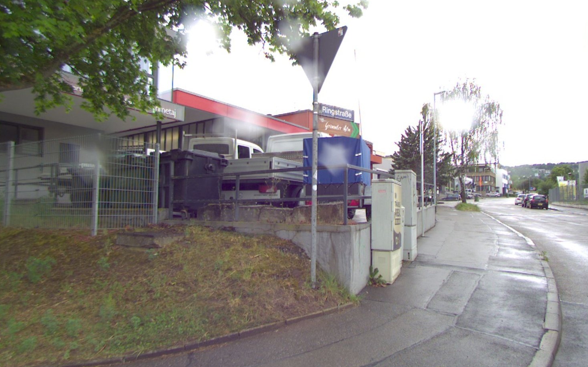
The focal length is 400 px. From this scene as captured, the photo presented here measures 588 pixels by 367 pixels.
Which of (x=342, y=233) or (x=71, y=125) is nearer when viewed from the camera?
(x=342, y=233)

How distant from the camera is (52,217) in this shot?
25.8 feet

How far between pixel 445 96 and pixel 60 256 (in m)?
42.2

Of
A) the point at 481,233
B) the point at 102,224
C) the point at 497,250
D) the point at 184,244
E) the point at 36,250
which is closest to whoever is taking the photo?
the point at 184,244

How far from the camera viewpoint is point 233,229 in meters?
5.89

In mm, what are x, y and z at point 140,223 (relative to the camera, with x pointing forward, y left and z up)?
(6930, 2671, -670)

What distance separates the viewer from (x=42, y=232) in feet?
21.1

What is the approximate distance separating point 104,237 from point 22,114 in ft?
45.9

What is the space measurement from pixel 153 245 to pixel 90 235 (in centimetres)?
137

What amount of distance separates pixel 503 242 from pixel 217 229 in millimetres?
7787

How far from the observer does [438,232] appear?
12.0 m

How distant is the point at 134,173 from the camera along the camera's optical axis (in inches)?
261

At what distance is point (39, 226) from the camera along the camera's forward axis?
22.2 feet

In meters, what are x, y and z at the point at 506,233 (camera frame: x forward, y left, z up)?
(12.74, -6.86, -1.56)

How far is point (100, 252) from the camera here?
18.0ft

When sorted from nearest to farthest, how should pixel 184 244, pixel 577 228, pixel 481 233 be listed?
pixel 184 244 → pixel 481 233 → pixel 577 228

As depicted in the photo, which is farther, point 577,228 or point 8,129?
point 8,129

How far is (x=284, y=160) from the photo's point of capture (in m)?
8.30

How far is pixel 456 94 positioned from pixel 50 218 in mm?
42685

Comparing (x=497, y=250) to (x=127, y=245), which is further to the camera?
(x=497, y=250)

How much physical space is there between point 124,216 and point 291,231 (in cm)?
389

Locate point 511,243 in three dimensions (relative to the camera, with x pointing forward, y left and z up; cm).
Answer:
(1021, -562, -149)

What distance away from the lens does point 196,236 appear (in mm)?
5727
